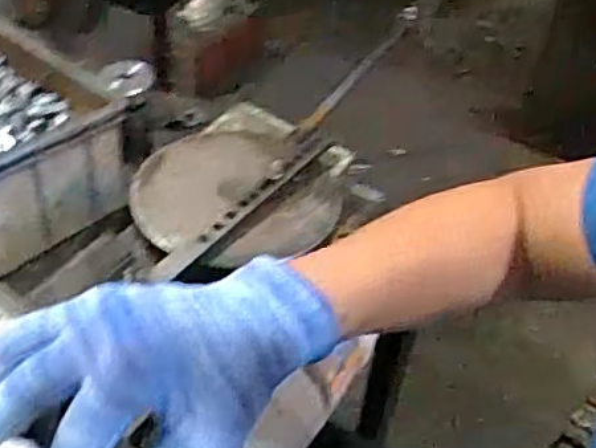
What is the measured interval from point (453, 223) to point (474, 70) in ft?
7.898

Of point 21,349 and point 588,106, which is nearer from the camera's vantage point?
point 21,349

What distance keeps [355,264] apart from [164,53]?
2094 mm

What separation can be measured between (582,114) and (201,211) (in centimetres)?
158.5

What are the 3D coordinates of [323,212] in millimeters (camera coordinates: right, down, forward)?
(23, -10, 672)

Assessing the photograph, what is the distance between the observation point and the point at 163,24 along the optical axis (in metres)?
2.334

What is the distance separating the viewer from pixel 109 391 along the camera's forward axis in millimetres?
281

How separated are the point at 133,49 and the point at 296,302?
2.574 m

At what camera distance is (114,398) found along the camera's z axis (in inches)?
11.04

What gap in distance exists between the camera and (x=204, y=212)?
0.662m

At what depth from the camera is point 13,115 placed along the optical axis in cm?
82.5

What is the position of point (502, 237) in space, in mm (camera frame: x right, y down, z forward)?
(112, 7, 417)

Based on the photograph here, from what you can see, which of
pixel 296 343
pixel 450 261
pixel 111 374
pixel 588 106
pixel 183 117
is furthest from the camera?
pixel 588 106

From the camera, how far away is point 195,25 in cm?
233.7

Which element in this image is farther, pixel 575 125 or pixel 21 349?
pixel 575 125

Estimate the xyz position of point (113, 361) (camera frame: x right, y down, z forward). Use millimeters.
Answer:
(-71, 53, 283)

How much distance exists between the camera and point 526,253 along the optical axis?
0.425m

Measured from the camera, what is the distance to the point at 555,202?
431mm

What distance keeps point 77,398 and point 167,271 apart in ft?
1.011

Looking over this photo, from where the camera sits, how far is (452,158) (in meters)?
2.115

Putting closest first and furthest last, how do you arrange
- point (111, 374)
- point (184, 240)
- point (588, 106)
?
point (111, 374) → point (184, 240) → point (588, 106)

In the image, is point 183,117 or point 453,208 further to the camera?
point 183,117

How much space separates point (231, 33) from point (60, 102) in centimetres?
166.2
